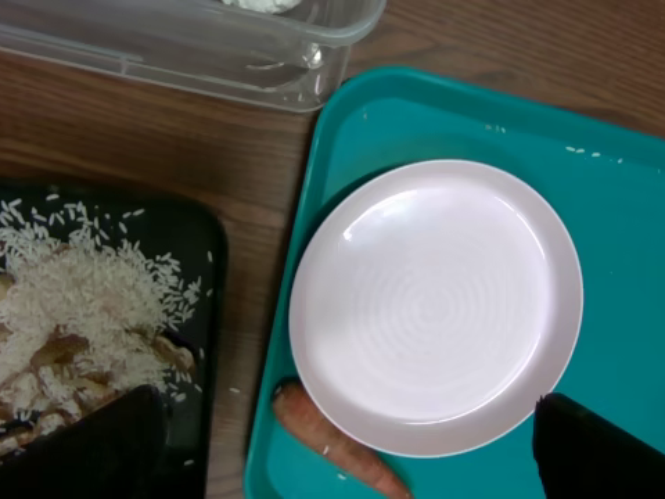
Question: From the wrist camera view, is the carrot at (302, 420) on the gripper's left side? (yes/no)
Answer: Yes

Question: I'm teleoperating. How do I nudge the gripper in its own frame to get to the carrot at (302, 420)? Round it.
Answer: 3 centimeters to the left, then 13 centimeters down, then 12 centimeters forward

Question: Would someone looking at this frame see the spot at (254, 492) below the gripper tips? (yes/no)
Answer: Yes

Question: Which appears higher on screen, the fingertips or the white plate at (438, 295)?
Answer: The white plate at (438, 295)

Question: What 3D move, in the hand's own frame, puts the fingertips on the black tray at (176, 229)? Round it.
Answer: 10 centimeters to the left, then 3 centimeters down, then 17 centimeters forward

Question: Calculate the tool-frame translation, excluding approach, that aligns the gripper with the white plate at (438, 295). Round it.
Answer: 6 centimeters to the right, then 8 centimeters down

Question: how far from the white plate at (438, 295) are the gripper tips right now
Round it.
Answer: Around 20 centimeters

